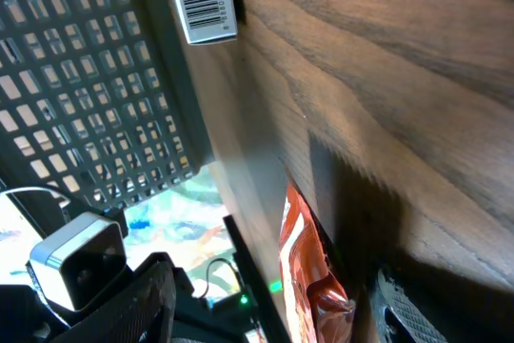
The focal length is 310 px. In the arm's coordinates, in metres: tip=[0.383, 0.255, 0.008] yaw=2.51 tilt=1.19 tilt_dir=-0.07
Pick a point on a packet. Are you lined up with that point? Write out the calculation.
Packet: pixel (321, 309)
Going straight down, the gripper lands at: (312, 263)
Error right in the picture ≈ 0.013 m
Error up in the picture ≈ -0.007 m
Picture right, in the arm's axes = (cos(yaw), sin(yaw)) = (cos(2.51), sin(2.51)) = (-0.807, 0.590)
Picture up, in the arm's axes = (-sin(yaw), cos(yaw)) = (-0.590, -0.807)
Move = error right * picture right + error up * picture up = 0.013 * (-0.807, 0.590) + (-0.007) * (-0.590, -0.807) = (-0.006, 0.013) m
Goal = tip + move = (0.383, 0.255) + (-0.006, 0.013) = (0.377, 0.268) m
Length of the move = sqrt((-0.006)^2 + 0.013^2) = 0.014 m
Lined up (within 0.02 m)? 0.014 < 0.02, so yes
